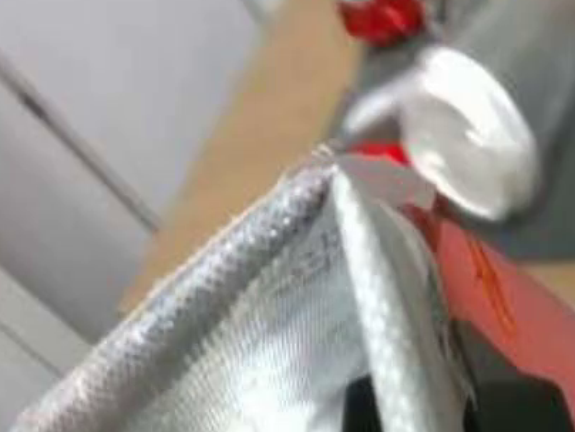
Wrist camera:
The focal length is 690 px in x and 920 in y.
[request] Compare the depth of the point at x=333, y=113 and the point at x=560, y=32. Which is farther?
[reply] point at x=333, y=113
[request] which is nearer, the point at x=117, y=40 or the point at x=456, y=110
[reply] point at x=456, y=110
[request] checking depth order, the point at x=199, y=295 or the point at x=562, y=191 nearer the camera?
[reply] point at x=199, y=295
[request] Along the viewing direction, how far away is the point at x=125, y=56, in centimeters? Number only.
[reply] 144.4
